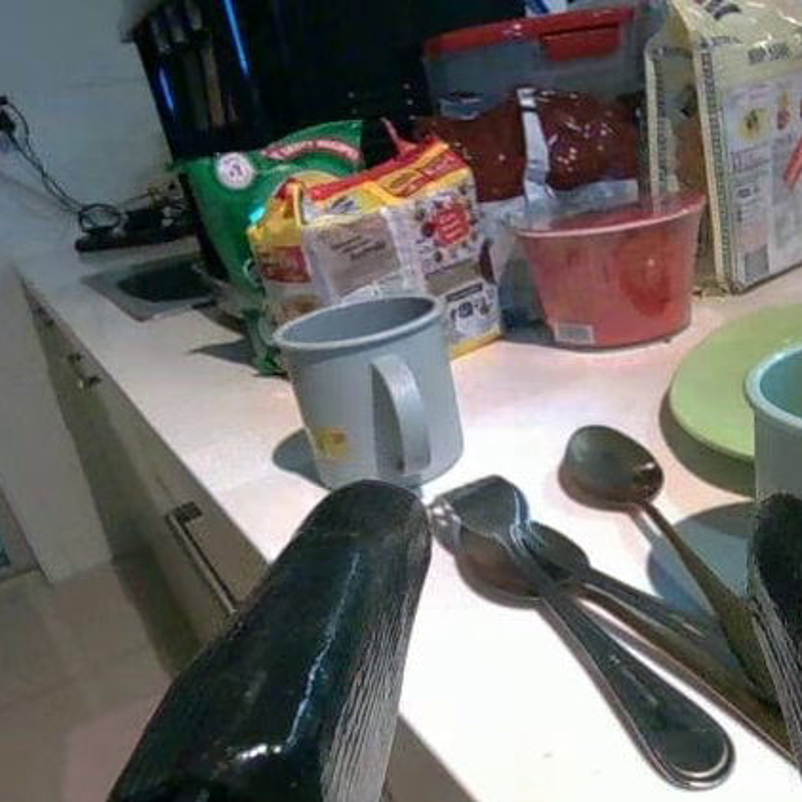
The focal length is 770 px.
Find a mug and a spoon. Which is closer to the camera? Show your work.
Mug: at (368, 362), depth ≈ 34.8 cm
Spoon: at (686, 743), depth ≈ 20.8 cm
Compare the depths: 20.8 < 34.8
Closer: spoon
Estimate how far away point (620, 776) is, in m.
0.206
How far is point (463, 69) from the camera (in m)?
0.609
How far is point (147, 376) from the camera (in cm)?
64.0
